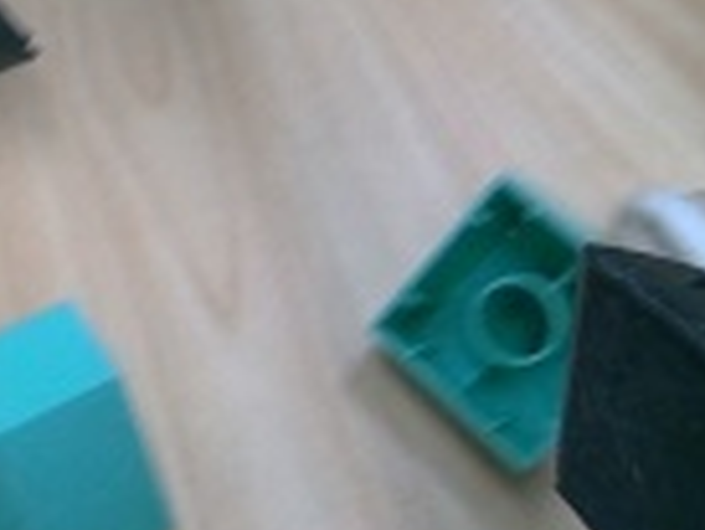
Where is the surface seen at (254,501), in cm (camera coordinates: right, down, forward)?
(-1.5, 3.5, 16.6)

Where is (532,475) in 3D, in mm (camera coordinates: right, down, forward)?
(26, 32, 181)

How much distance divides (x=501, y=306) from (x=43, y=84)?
93 millimetres

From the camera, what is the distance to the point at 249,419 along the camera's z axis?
0.174 metres

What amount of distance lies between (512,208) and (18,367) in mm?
78

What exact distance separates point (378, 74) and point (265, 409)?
79mm

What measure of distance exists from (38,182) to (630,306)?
122mm

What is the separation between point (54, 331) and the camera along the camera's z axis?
0.455 feet

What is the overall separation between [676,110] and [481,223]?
7.9 centimetres

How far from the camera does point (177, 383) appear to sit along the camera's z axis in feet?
0.572

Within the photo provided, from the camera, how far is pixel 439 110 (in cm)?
22.2

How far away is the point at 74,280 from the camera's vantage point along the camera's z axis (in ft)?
0.592

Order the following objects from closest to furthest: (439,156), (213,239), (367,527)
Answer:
(367,527), (213,239), (439,156)

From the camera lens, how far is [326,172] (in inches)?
8.13

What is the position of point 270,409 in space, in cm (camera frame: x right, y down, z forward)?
(-1.3, 2.2, 17.6)

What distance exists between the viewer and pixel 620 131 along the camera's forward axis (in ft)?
0.754

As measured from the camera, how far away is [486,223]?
0.175 m

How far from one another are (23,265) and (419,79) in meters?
0.089

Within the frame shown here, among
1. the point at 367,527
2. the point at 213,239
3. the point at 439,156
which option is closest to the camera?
the point at 367,527

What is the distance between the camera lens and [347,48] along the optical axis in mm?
227

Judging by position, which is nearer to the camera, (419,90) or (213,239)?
(213,239)

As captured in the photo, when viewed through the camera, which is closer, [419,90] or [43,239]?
[43,239]
